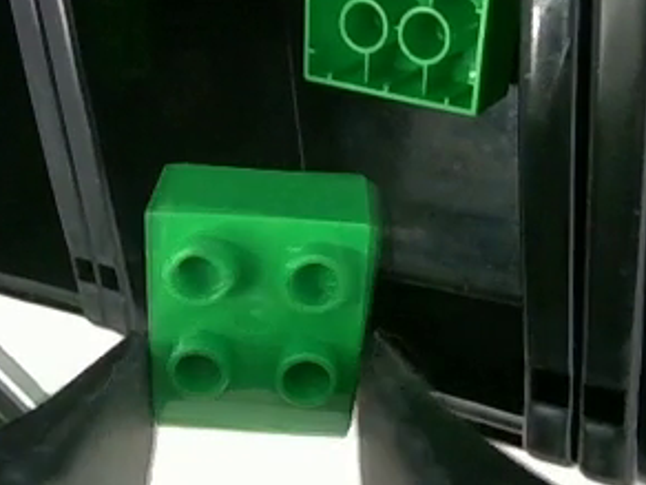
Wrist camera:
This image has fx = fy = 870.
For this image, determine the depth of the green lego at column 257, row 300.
approx. 12.9 centimeters
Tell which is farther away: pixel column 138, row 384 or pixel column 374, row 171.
pixel column 374, row 171
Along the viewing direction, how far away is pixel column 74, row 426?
approx. 9.9 centimeters
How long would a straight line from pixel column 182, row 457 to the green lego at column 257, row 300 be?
approx. 26.0 centimeters
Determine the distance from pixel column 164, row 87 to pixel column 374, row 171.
approx. 6.8 centimeters
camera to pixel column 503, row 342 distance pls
approx. 23.0 centimeters
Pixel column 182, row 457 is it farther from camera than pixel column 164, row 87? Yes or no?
yes
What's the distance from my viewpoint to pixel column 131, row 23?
approx. 19.6 centimeters
